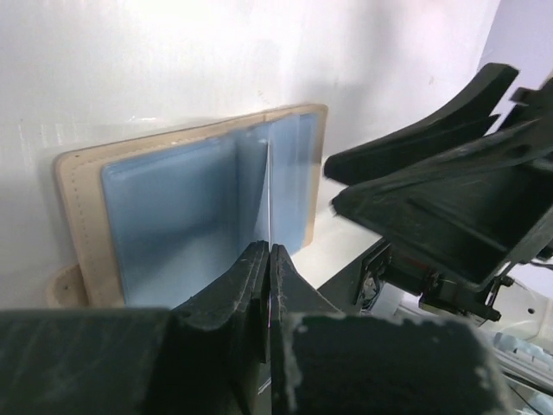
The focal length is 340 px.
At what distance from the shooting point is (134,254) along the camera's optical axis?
0.457ft

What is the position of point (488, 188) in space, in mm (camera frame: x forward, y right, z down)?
(157, 97, -11)

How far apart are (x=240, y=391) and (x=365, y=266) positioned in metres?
0.377

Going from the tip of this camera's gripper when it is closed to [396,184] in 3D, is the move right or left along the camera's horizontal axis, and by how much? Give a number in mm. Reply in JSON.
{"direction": "right", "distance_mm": 59}

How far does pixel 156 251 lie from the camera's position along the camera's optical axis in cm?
14.8

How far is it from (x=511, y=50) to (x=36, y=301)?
0.745 meters

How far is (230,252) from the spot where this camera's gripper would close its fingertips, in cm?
4.8

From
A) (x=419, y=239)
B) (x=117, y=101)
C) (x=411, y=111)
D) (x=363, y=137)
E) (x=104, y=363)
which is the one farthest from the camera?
(x=411, y=111)

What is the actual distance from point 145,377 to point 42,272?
0.357 ft

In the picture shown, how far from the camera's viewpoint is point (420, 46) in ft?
1.089

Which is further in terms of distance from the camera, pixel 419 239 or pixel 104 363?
pixel 419 239

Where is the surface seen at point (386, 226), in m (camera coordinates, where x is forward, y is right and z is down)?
(0.169, 0.053, 0.008)

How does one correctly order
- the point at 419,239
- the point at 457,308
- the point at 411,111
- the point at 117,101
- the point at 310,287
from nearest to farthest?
the point at 310,287 → the point at 117,101 → the point at 419,239 → the point at 411,111 → the point at 457,308

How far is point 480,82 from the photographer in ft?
0.652

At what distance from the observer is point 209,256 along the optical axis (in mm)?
177

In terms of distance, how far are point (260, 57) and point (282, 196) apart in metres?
0.084

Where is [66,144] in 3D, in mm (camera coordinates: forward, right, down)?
(107, -68, -21)

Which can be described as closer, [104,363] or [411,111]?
[104,363]

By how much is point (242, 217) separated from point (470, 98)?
0.149m

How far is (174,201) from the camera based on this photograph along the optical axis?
14.7 centimetres

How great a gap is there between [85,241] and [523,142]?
0.180 m

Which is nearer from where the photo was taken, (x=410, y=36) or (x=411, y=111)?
(x=410, y=36)

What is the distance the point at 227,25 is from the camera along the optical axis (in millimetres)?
141

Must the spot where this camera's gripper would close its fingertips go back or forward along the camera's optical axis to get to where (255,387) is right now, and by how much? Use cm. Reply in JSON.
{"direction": "back", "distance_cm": 5.2}

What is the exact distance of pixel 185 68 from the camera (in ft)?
0.432

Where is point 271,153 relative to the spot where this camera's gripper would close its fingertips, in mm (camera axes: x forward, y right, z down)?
(39, 0, -48)

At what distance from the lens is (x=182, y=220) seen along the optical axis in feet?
0.505
